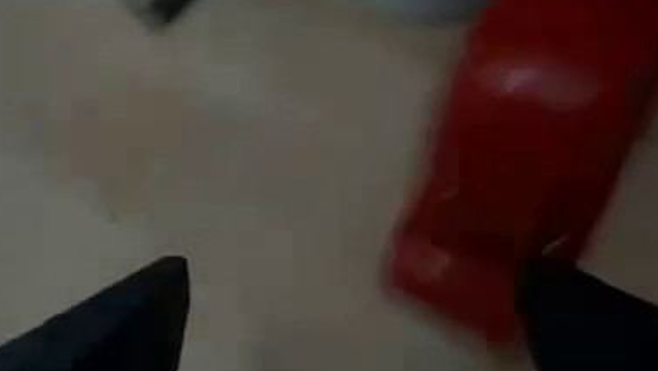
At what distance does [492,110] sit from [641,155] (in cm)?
7.7

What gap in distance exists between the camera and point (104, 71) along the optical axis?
18.7 centimetres

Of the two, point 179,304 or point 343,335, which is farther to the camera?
point 343,335

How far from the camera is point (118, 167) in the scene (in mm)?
167

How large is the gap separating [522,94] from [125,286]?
0.069m

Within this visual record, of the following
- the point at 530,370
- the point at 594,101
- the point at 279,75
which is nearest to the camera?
the point at 594,101

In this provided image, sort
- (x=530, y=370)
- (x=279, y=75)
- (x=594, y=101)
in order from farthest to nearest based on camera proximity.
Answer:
(x=279, y=75) → (x=530, y=370) → (x=594, y=101)

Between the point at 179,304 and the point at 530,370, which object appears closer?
the point at 179,304

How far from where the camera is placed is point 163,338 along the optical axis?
9.0 centimetres

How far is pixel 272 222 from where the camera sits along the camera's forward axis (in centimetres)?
15.1

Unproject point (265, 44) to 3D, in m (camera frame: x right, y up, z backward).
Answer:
(-0.021, 0.046, -0.182)

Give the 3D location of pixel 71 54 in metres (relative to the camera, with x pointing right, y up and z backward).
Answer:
(-0.091, 0.046, -0.194)

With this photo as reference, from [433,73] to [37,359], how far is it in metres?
0.133

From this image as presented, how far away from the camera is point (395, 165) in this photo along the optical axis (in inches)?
6.08

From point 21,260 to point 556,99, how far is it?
0.478ft

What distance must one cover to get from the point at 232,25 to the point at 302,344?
10.9 cm

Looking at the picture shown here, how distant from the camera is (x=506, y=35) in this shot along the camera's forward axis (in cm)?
9.1

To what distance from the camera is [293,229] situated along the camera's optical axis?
0.491ft

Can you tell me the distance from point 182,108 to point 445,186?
100 millimetres

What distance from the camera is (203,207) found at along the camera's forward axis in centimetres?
15.7

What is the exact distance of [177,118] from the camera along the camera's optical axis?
0.173 m

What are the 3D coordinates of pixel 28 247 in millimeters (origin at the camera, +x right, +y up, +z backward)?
(-88, -18, -159)

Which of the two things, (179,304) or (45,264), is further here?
(45,264)
